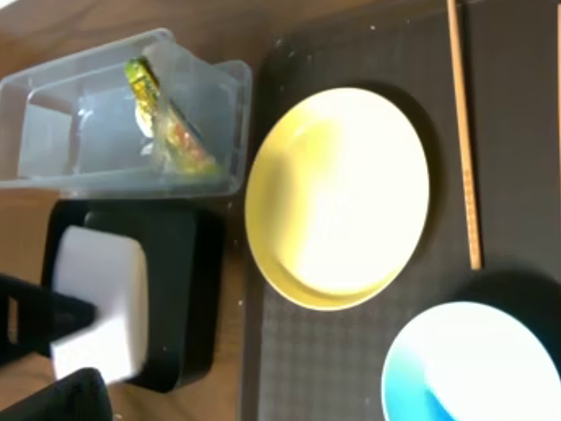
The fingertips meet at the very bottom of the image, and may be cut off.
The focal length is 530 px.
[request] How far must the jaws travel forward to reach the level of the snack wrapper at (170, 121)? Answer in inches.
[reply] Approximately 15.1 inches.
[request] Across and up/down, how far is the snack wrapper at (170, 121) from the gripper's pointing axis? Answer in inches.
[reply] Go 6.4 inches to the left and 1.8 inches down.
